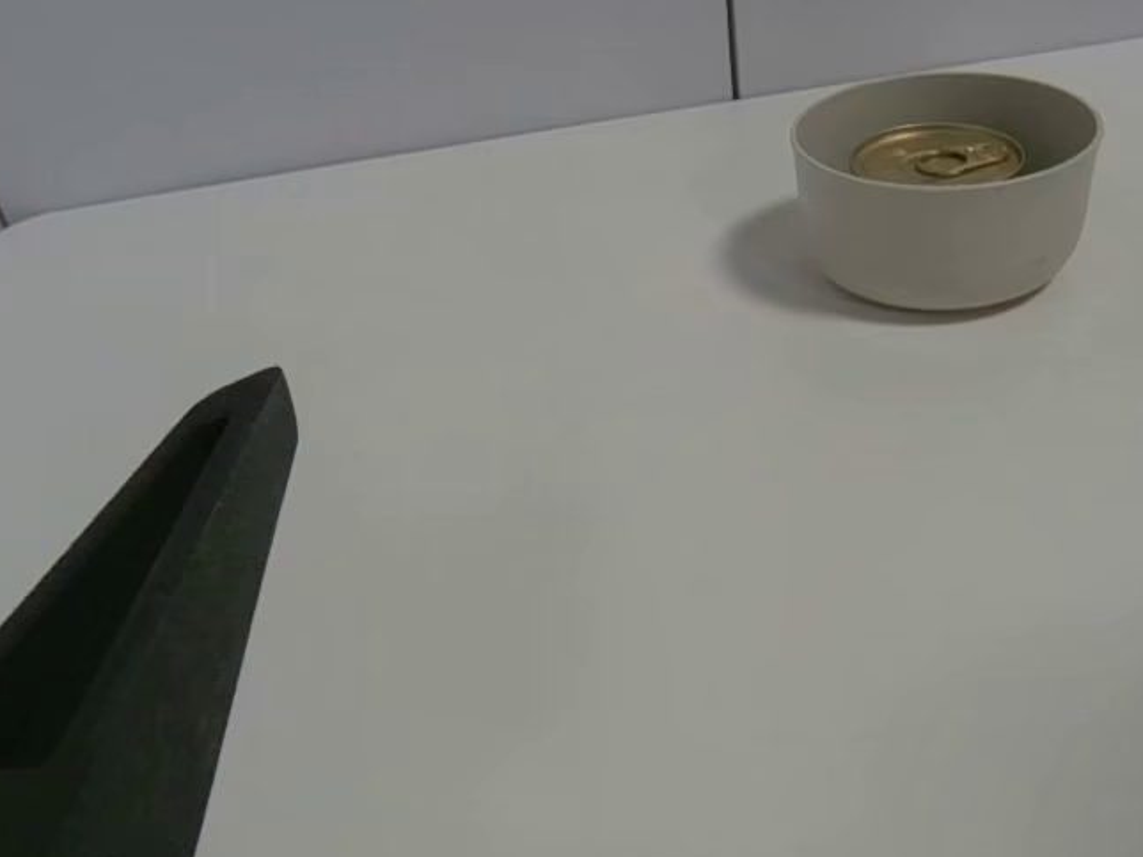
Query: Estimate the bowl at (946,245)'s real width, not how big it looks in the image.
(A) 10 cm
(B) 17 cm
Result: A
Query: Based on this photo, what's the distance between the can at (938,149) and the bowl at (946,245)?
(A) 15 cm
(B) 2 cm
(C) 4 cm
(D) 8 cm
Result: D
